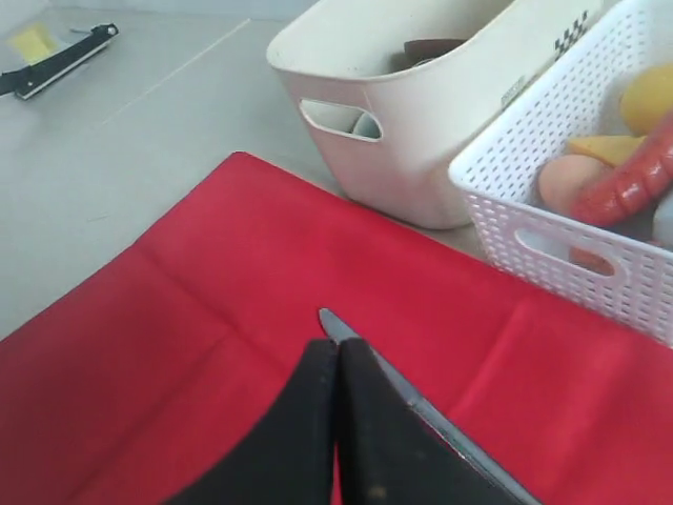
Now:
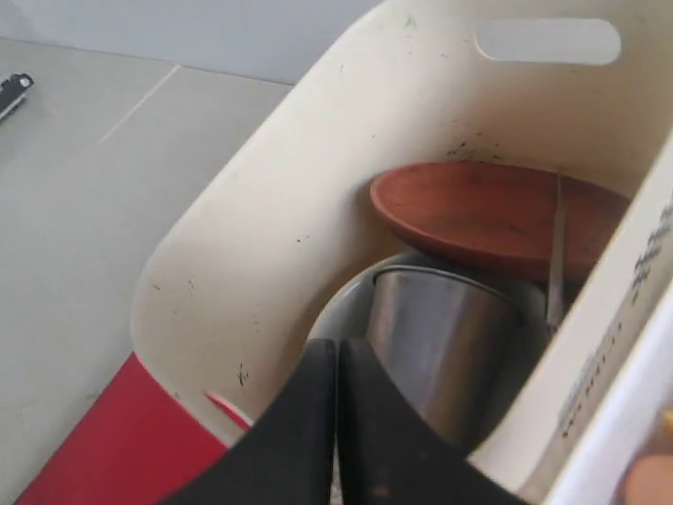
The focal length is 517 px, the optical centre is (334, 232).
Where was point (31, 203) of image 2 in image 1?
[120, 106]
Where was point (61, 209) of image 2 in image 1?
[148, 108]
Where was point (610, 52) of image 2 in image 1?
out of view
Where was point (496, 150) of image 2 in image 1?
hidden
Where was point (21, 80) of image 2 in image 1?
[109, 29]
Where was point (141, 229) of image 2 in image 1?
[218, 115]
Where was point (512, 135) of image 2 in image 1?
hidden
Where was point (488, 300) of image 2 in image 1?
hidden
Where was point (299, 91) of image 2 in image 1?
out of view
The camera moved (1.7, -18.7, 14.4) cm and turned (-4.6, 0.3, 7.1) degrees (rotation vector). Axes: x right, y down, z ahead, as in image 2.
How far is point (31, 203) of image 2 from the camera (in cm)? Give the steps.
In image 1: (120, 106)
Lens distortion: small
With the camera's turn undone = (120, 106) rotated by (4.6, -0.3, -7.1) degrees = (95, 89)
Shift in y = 89 - 203 = -114 px
Pixels from centre = 89 - 232 = -143 px
Depth = (focal length × move down - pixels from centre × move ahead) / shift = (517 × (-18.7) - (-143) × 14.4) / (-114) = (-9667.9 - (-2059.2)) / (-114) = -7608.7 / (-114) = 66.7 cm
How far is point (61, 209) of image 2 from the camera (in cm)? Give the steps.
In image 1: (148, 108)
Lens distortion: small
With the camera's turn undone = (148, 108) rotated by (4.6, -0.3, -7.1) degrees = (124, 88)
Shift in y = 88 - 209 = -121 px
Pixels from centre = 88 - 232 = -144 px
Depth = (focal length × move down - pixels from centre × move ahead) / shift = (517 × (-18.7) - (-144) × 14.4) / (-121) = (-9667.9 - (-2073.6)) / (-121) = -7594.3 / (-121) = 62.8 cm
